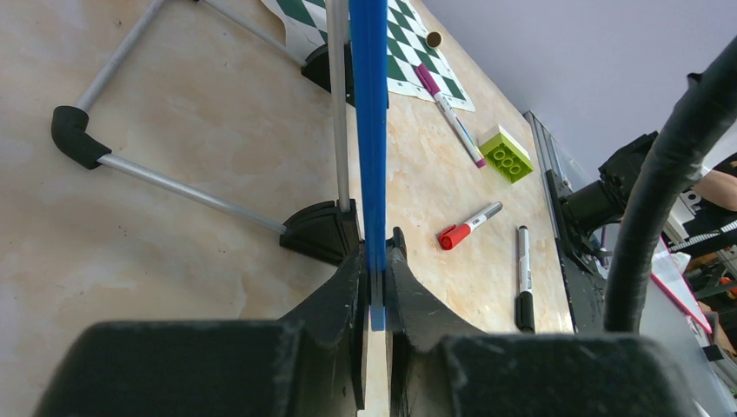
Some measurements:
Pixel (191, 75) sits 206 mm from the camera.
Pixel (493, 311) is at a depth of 296 mm.
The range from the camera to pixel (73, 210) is 135 mm.
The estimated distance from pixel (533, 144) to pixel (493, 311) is 458 mm.
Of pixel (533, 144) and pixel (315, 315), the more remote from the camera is pixel (533, 144).
